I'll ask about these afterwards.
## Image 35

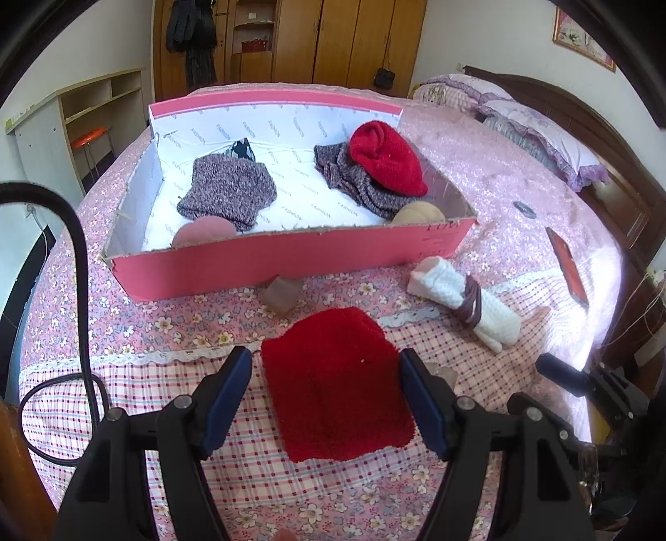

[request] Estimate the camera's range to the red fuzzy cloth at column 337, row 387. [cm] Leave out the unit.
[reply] 10.1
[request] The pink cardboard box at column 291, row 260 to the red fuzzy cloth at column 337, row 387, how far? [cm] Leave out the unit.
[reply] 8.0
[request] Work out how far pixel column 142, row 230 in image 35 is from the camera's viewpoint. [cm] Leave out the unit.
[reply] 16.6
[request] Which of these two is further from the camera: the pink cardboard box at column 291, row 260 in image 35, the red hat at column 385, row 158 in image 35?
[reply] red hat
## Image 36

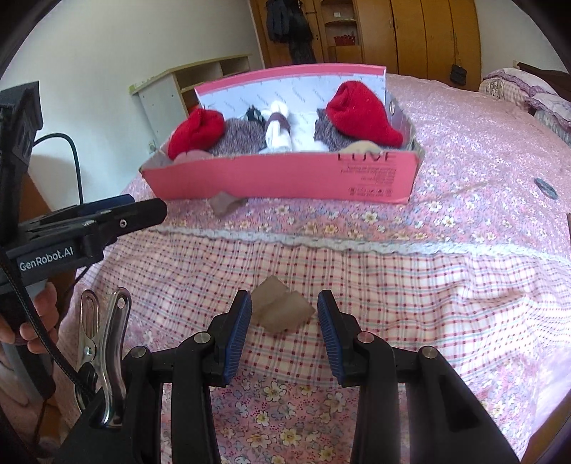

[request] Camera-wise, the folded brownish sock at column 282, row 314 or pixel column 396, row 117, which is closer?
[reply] folded brownish sock at column 282, row 314
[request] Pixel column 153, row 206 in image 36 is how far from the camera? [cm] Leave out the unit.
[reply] 12.5
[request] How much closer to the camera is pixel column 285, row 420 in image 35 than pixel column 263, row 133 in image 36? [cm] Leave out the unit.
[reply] 13.8
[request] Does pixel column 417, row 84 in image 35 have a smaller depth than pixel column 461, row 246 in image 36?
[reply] no
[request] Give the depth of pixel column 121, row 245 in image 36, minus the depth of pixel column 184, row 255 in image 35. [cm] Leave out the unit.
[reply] 7.1
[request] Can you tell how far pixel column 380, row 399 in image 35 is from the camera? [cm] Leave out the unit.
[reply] 9.8
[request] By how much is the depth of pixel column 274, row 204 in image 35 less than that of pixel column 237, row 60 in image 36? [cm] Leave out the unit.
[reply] 125.3
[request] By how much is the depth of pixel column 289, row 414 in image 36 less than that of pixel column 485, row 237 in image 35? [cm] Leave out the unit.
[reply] 14.6
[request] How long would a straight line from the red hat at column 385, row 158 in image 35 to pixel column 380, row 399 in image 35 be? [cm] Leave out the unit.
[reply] 19.9
